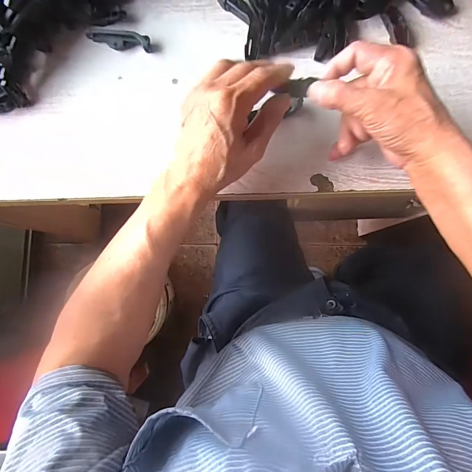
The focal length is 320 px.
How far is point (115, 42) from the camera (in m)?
0.370
